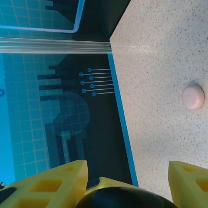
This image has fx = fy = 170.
How far would my fingertips travel in a straight line to get to the closed pale pink round case near x=193, y=97?
(1) 47.0 centimetres
(2) 27.4 centimetres
(3) 9.3 centimetres
(4) 16.0 centimetres
2
